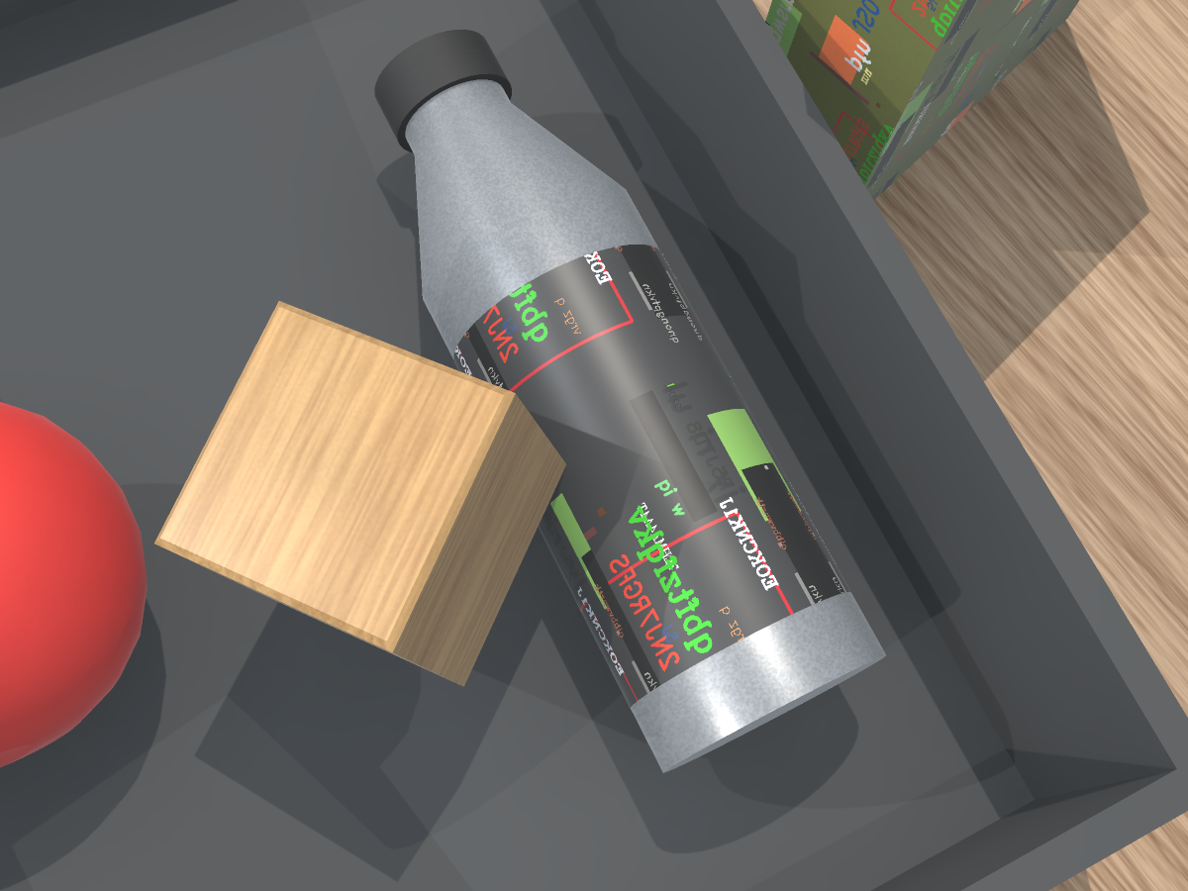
How far does the camera sit from the cube located at (368,491)?
Approximately 25.9 cm.
What's the cube located at (368,491)'s width?
Approximately 6.7 cm.
How far does the bottle lie from the point of view of this shot?
Approximately 30.3 cm.
